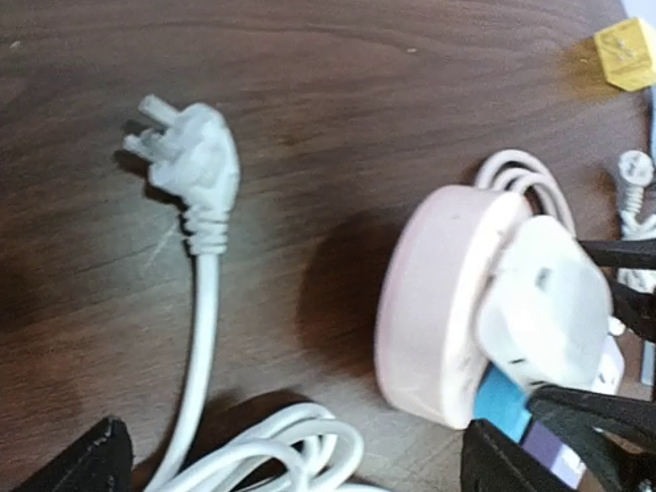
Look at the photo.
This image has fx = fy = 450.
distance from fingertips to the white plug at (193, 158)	10 cm.
